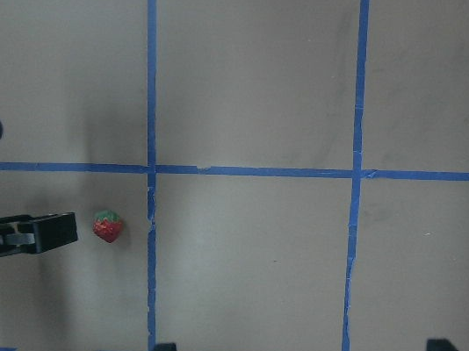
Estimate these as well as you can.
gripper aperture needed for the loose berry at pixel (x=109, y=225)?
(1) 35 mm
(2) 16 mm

(1)

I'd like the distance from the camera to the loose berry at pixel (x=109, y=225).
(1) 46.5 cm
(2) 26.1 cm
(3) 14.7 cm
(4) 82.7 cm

(1)

